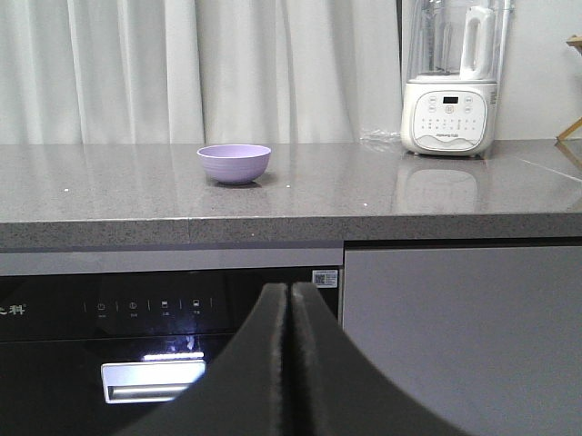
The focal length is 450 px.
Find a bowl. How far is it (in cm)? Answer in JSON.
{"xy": [233, 163], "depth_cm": 76.6}
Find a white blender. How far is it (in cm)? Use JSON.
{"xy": [456, 61], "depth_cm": 104.4}
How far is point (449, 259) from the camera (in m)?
0.696
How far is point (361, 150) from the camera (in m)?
1.155
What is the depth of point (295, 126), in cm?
126.7
